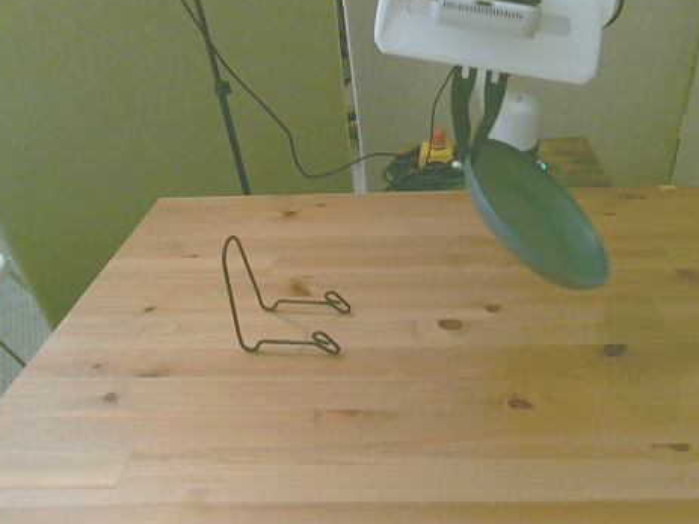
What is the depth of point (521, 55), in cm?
51.0
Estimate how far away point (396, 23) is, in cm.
51.9
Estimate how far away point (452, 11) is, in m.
0.51
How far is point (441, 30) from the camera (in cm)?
51.4
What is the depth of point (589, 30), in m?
0.49
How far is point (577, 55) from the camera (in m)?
0.50
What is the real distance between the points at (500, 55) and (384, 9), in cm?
10.8
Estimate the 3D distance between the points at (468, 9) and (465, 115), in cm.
9.4
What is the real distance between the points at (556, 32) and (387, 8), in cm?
14.7
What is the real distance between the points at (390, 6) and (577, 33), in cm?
16.1
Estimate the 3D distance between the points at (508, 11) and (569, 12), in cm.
5.1
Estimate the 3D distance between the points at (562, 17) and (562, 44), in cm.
2.2
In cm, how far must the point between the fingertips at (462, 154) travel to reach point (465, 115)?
4.5
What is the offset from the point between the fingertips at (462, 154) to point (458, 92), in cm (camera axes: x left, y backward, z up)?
0.7, 4.0, 5.2
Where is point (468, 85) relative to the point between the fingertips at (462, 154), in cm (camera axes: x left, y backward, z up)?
-0.2, 4.6, 5.7
